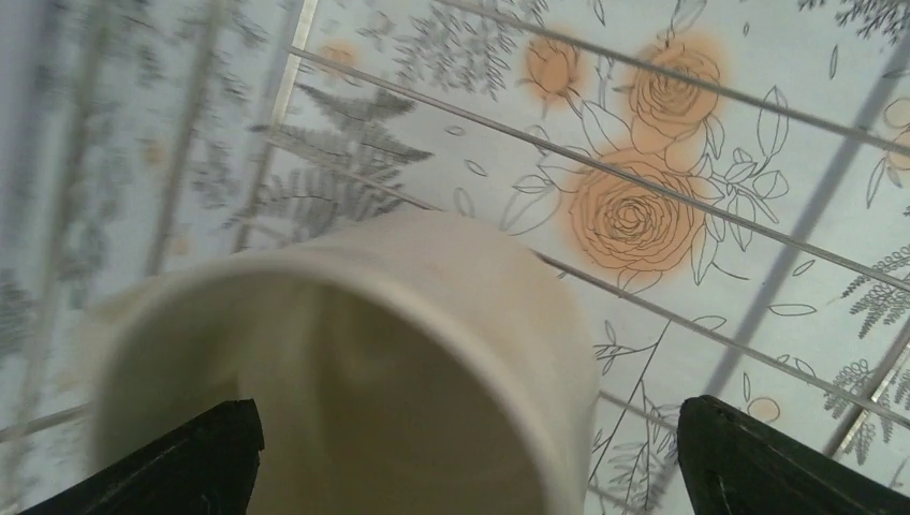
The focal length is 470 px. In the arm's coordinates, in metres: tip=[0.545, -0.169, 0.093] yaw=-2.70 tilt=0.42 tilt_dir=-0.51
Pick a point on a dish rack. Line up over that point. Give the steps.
Dish rack: pixel (336, 190)
Spot straight below the gripper: (520, 330)
Gap right in the image: about -0.071 m
Gap up in the image: about 0.053 m
Image right, in the arm's axes = (cos(yaw), sin(yaw)) = (cos(-2.70), sin(-2.70)) = (-0.904, -0.427)
Image up, in the arm's axes = (-sin(yaw), cos(yaw)) = (0.427, -0.904)
Move = gap right * image right + gap up * image up = -0.071 * (-0.904, -0.427) + 0.053 * (0.427, -0.904) = (0.087, -0.018) m
New position = tip + move = (0.545, -0.169) + (0.087, -0.018) = (0.632, -0.187) m
Length of the move = sqrt(0.087^2 + (-0.018)^2) = 0.089 m
Lined up before the move (within 0.02 m)? 0.089 >= 0.02, so no
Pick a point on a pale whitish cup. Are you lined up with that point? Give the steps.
Pale whitish cup: pixel (396, 335)
Spot straight below the gripper: (520, 330)
Gap right in the image: about -0.045 m
Gap up in the image: about -0.001 m
Image right, in the arm's axes = (cos(yaw), sin(yaw)) = (cos(-2.70), sin(-2.70)) = (-0.904, -0.427)
Image up, in the arm's axes = (-sin(yaw), cos(yaw)) = (0.427, -0.904)
Move = gap right * image right + gap up * image up = -0.045 * (-0.904, -0.427) + (-0.001) * (0.427, -0.904) = (0.040, 0.020) m
New position = tip + move = (0.545, -0.169) + (0.040, 0.020) = (0.585, -0.149) m
Length of the move = sqrt(0.040^2 + 0.020^2) = 0.045 m
Lined up (within 0.02 m)? 0.045 >= 0.02, so no
